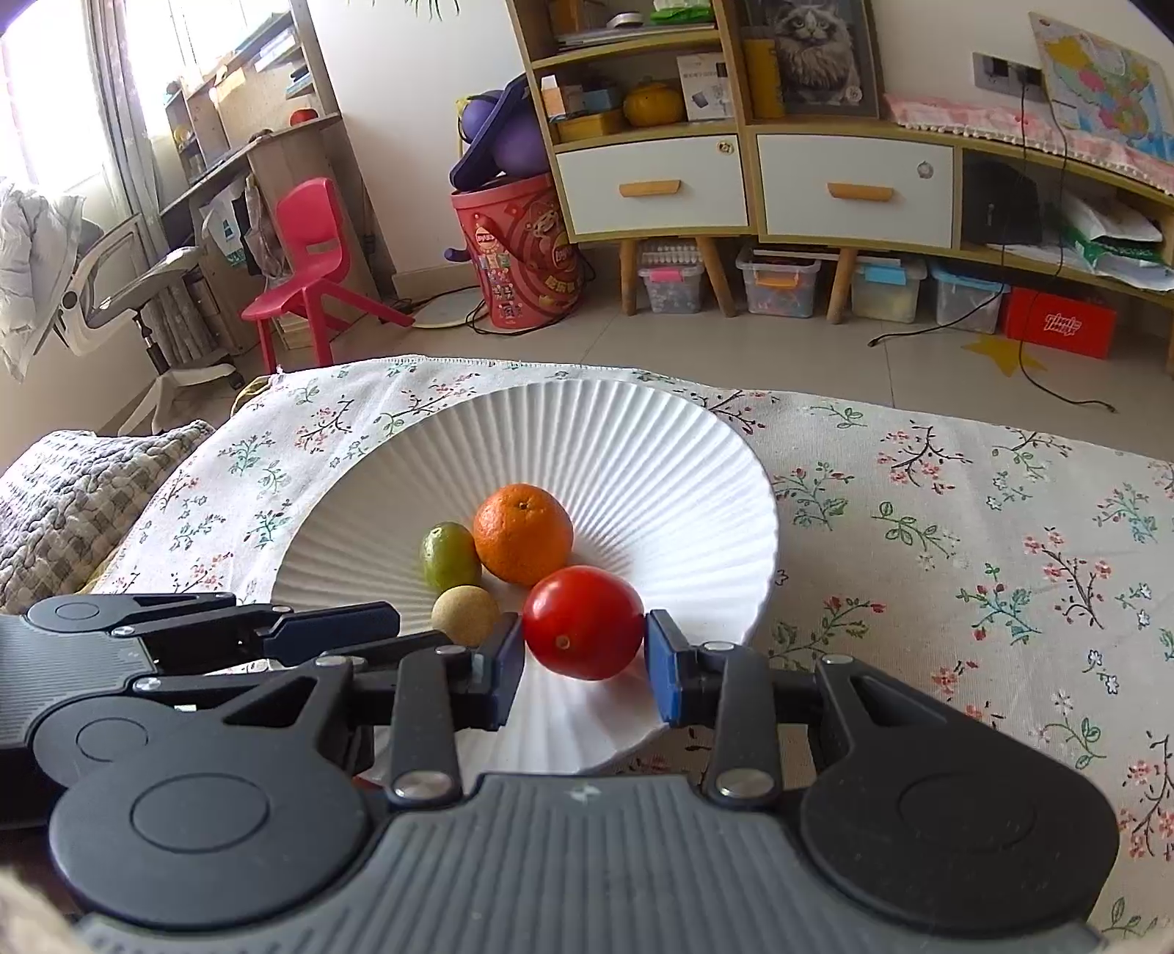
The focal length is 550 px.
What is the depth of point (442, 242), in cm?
149.4
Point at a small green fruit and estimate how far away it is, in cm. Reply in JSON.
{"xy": [450, 561], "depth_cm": 22.6}
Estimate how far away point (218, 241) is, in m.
1.511
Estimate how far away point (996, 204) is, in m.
0.679
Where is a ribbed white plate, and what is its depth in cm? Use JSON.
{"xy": [666, 498], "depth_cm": 23.2}
